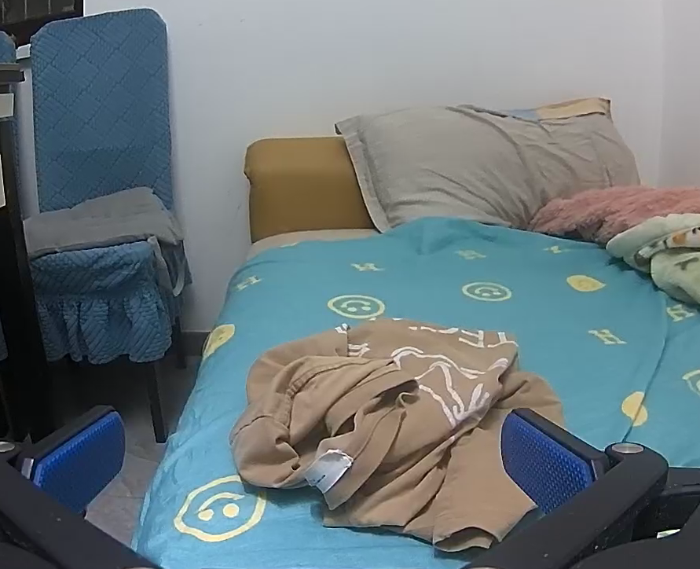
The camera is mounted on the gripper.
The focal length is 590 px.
Where along the depth axis is pixel (566, 523), counting from the camera? Tell me briefly. Roughly 7.4 cm from the viewpoint.
Is it the case that pixel (503, 124) is closer to the camera than pixel (108, 318)? No.
I need the depth offset of pixel (544, 45) relative to pixel (658, 325), please. Tell me briefly. That's about 61.9 cm.
Does the gap between the lens and pixel (334, 75) exceed 100 cm? Yes.
What's the depth to pixel (44, 514)? Tell me briefly. That's 7.1 cm.
Estimate the distance that separates pixel (108, 318) and pixel (503, 124). Tell me briefly. My estimate is 94.3 cm.
How distant is pixel (334, 75) from pixel (44, 514)? Tell me briefly. My estimate is 139.8 cm.
